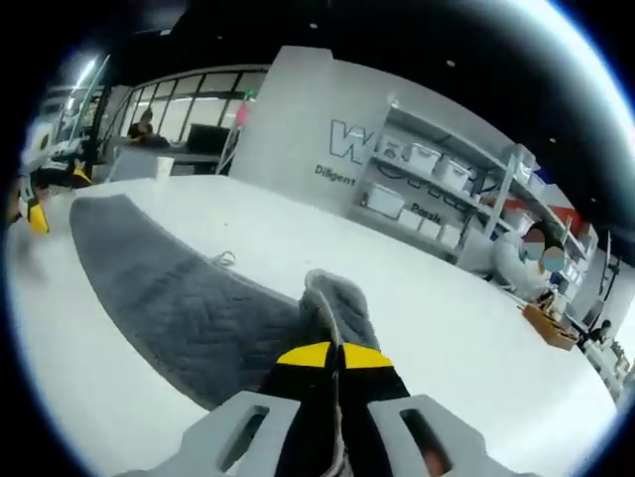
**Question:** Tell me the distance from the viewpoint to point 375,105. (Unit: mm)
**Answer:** approximately 2194mm

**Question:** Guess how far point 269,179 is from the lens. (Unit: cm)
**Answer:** approximately 255.9cm

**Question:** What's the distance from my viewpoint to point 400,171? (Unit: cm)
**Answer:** approximately 238.3cm

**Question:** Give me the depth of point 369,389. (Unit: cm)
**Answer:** approximately 6.7cm

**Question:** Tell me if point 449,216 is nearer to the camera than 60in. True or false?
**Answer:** false

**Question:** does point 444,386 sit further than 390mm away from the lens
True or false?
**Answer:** false

